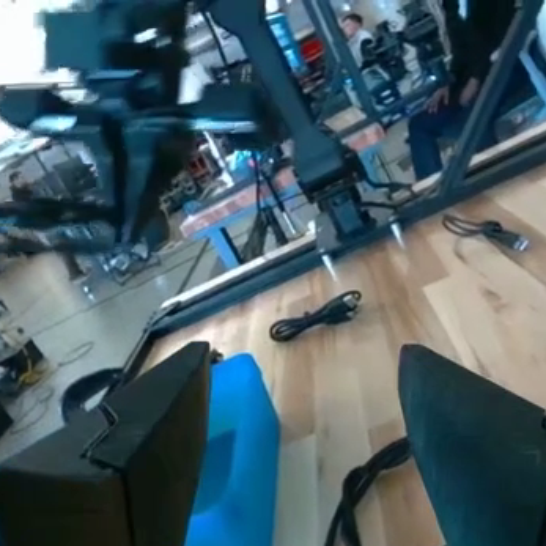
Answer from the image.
remaining TCP advance to the blue bin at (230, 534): 0.141m.
the blue bin horizontal side vs hand: Left.
